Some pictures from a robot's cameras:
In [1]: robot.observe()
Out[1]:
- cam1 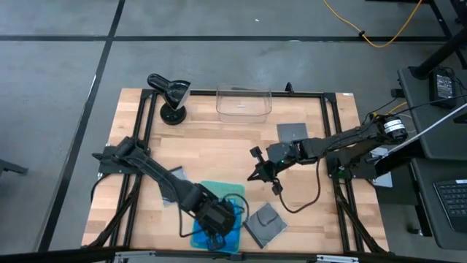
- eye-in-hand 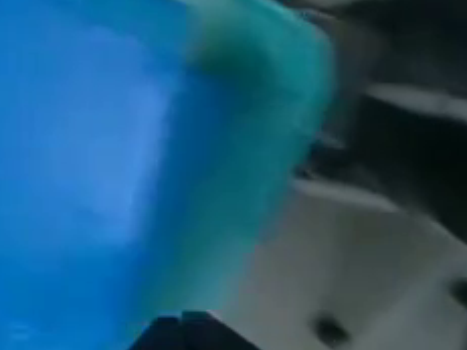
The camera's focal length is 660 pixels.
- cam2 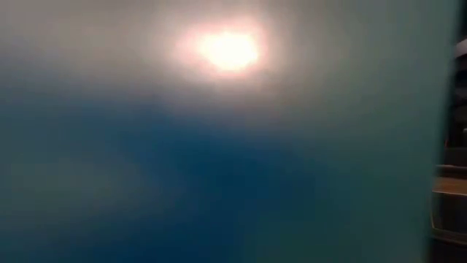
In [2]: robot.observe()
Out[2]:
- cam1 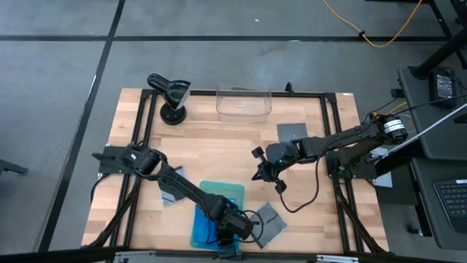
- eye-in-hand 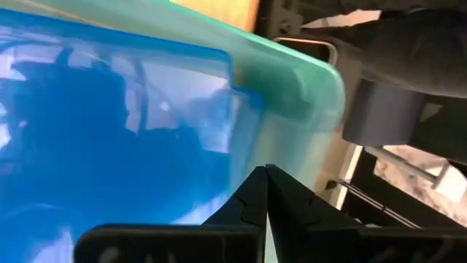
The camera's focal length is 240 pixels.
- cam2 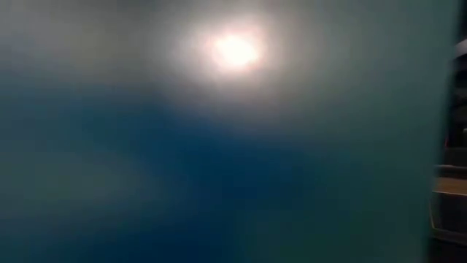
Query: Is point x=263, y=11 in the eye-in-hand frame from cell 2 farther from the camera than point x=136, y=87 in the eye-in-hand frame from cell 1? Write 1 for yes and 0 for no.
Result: 0
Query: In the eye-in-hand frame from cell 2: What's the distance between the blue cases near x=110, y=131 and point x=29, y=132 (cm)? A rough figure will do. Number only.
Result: 3
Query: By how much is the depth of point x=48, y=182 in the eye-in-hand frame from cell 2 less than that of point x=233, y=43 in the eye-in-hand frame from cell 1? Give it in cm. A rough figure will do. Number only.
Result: 11
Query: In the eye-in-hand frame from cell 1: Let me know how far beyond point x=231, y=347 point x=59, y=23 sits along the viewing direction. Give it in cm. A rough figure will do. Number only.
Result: 11
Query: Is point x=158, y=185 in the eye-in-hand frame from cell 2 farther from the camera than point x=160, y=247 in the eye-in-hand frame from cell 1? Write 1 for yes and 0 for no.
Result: 0
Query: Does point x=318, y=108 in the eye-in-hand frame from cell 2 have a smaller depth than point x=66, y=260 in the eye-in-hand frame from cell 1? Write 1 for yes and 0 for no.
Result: 1
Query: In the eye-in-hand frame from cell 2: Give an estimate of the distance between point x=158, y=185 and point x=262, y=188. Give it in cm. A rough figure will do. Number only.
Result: 7
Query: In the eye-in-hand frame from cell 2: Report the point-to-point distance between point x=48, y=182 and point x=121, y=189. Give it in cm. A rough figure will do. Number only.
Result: 3
